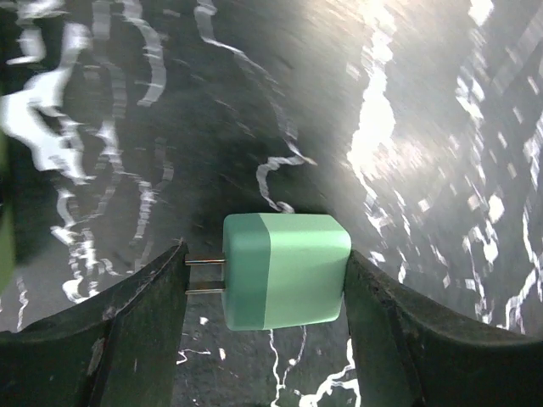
Range to the surface at (53, 168)? Roughly is fine. -> 14 cm
how far is it the surface at (355, 33) to the surface at (53, 168)
Roughly is fine. -> 13 cm
How far is the surface at (92, 170) away from the surface at (402, 318)? Roughly is fine. -> 13 cm
